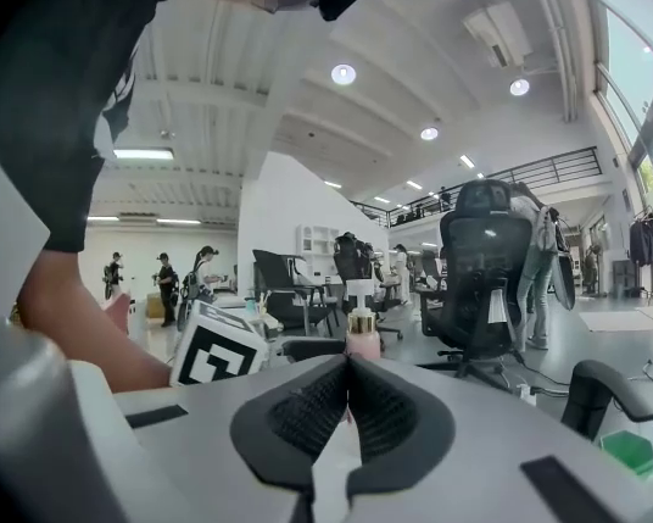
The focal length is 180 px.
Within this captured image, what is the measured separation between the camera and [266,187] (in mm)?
3335

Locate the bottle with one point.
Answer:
[363,334]

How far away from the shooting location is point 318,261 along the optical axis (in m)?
4.274

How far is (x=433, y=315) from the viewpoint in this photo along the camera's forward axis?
3.265 ft

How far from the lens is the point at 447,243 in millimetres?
770

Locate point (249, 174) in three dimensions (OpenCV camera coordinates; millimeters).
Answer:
(-1283, -1402, 2797)

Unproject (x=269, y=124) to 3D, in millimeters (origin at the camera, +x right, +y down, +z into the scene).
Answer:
(-669, -1528, 1796)

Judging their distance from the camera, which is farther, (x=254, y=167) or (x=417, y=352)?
(x=254, y=167)

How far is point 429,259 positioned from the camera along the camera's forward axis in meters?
2.955

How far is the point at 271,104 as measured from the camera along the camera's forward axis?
1.533 metres

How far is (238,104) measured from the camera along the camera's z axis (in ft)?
4.956

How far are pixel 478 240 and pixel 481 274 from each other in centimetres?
17.7

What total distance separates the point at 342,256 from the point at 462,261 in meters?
1.335

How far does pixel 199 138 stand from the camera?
2.087 meters

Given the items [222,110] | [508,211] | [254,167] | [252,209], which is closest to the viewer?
[508,211]

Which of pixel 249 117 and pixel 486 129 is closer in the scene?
pixel 249 117

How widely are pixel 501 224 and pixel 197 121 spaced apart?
10.342 ft

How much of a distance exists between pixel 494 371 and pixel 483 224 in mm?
1130
